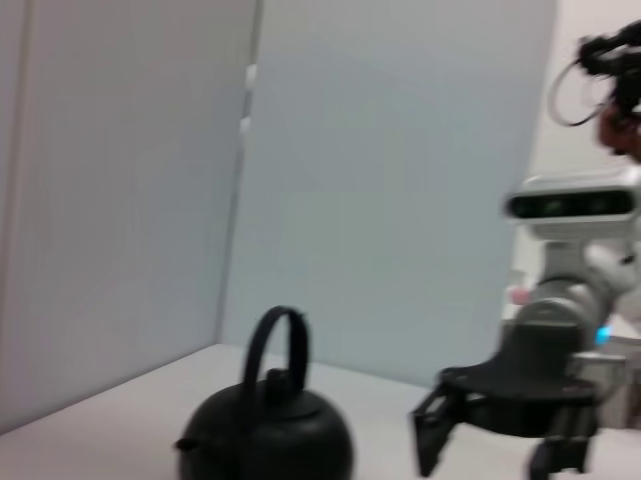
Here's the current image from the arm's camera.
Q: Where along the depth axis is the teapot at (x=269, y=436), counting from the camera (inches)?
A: About 16.2 inches.
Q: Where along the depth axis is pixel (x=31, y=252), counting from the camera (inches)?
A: About 21.0 inches.
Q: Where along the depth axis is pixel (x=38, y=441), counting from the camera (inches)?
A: About 21.0 inches.
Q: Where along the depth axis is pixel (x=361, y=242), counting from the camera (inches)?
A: About 33.0 inches.
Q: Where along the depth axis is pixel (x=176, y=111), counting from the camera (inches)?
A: About 27.1 inches.
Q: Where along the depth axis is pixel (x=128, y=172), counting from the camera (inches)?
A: About 24.8 inches.
